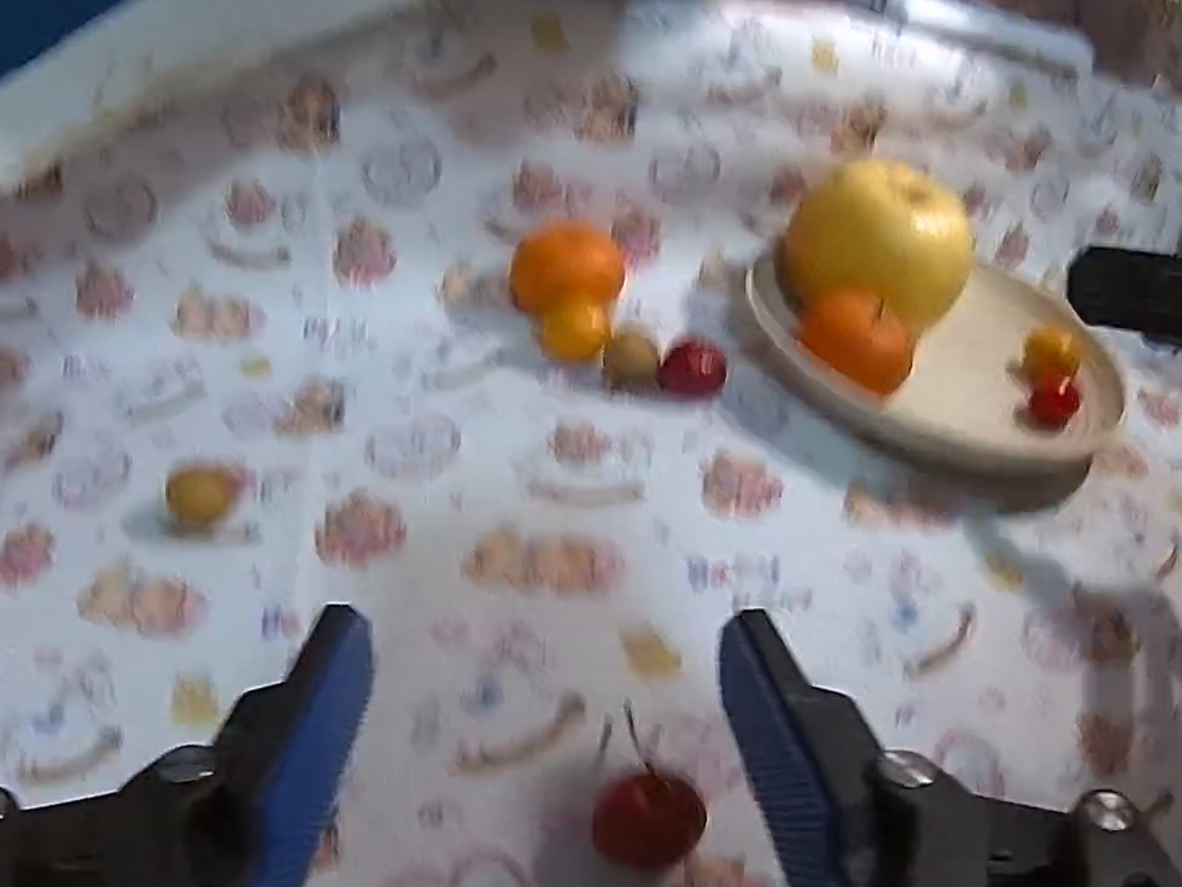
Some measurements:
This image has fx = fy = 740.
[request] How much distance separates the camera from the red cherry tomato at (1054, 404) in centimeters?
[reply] 26.9
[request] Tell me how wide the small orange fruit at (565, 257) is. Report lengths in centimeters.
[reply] 5.1
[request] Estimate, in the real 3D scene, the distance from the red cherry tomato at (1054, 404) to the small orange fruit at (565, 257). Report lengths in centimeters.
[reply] 23.0
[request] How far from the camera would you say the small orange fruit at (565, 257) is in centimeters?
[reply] 31.8
